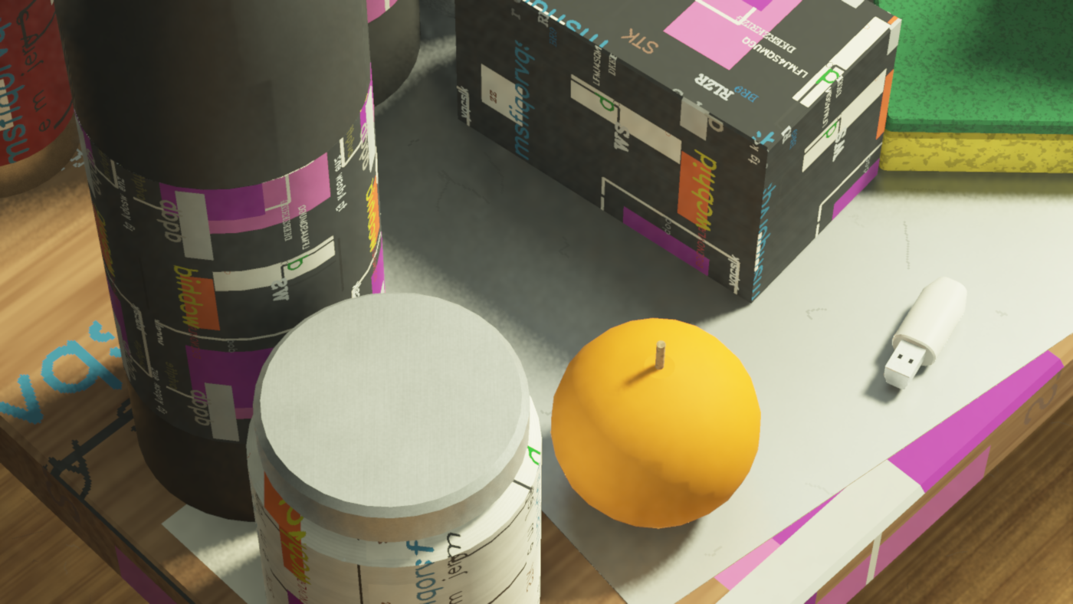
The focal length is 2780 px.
- Euclidean distance the plug at (x=925, y=329) to the jar at (x=395, y=459): 20.8 cm
- the jar at (x=395, y=459) distance from viewpoint: 69.2 cm
- the plug at (x=925, y=329) depth estimate: 83.1 cm
- camera-to-box at (x=689, y=114) distance: 80.7 cm
- pixel (x=715, y=165) distance from viewpoint: 81.5 cm
- pixel (x=722, y=471) distance from viewpoint: 76.9 cm
- pixel (x=40, y=603)-pixel (x=362, y=188) closer to camera: pixel (x=362, y=188)
